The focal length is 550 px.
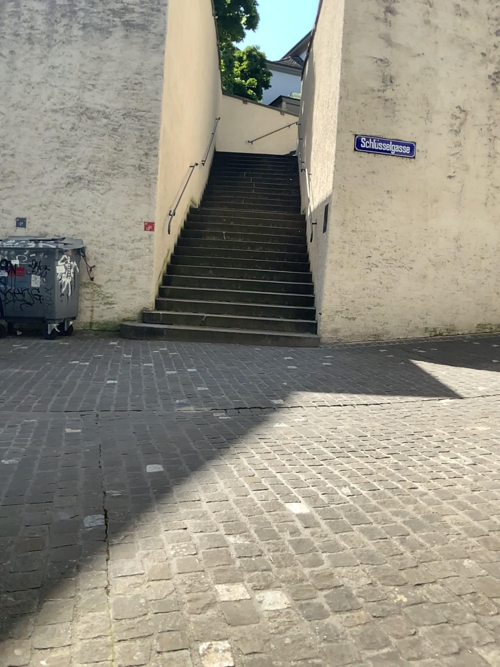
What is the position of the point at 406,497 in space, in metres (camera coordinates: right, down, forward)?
(0.71, 0.76, 2.54)

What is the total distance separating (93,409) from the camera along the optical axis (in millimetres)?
4008

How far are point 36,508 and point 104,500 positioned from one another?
10.6 inches

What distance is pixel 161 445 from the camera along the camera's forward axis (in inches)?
126

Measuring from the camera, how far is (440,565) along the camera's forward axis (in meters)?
1.97

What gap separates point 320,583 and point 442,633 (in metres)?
0.39

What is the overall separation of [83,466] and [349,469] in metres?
1.36

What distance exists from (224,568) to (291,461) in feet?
3.85

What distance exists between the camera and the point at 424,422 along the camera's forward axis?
12.7ft

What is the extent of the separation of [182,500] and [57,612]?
2.80ft

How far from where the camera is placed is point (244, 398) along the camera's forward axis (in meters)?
4.55

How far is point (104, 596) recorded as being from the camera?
167cm

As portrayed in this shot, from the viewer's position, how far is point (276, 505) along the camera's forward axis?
7.86 ft

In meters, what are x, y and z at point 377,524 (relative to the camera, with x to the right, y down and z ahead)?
(0.52, 0.79, 2.26)

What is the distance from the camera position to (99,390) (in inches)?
181

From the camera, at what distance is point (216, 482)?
104 inches

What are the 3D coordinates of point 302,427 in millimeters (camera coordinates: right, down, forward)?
(343, 643, 3715)

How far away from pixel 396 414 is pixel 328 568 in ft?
7.70
